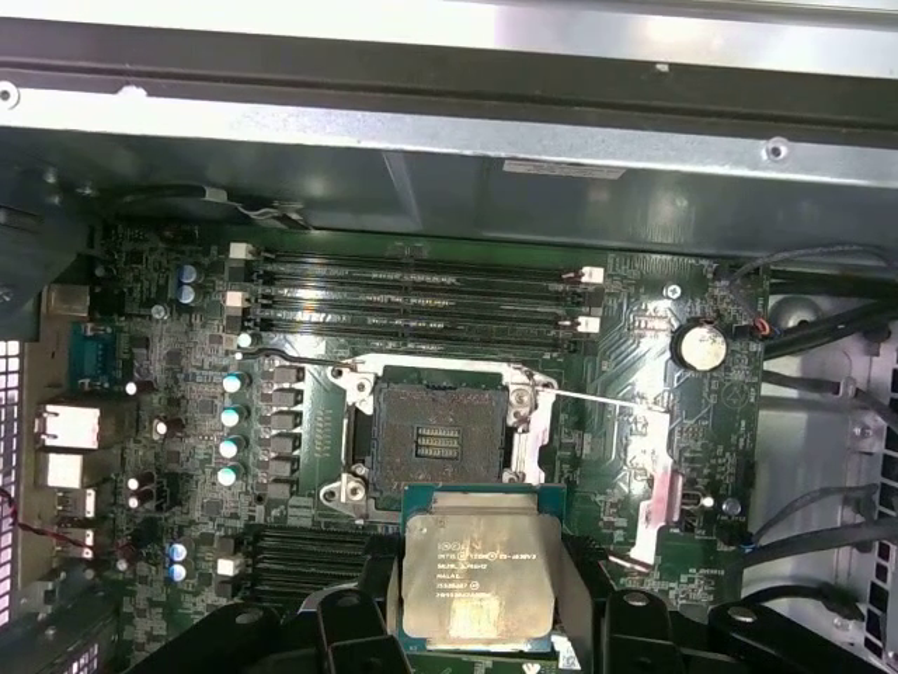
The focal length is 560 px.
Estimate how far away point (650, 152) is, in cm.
10.0
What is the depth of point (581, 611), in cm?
12.1
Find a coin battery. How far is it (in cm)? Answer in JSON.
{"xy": [698, 344], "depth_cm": 24.4}
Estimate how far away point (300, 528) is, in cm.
25.2
